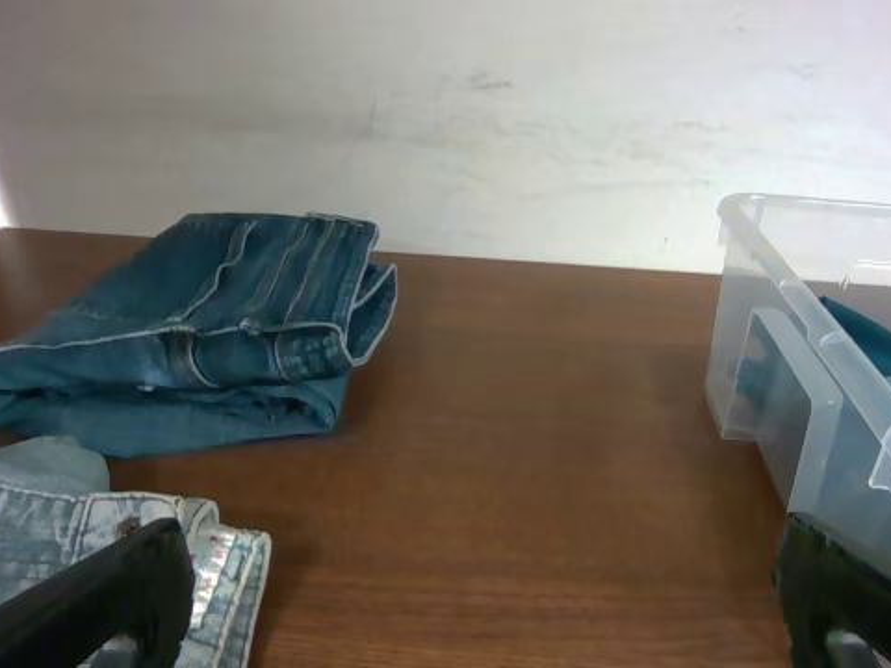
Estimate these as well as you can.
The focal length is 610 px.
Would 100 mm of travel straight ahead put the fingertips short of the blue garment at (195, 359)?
Yes.

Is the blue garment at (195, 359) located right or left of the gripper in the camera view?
Left.

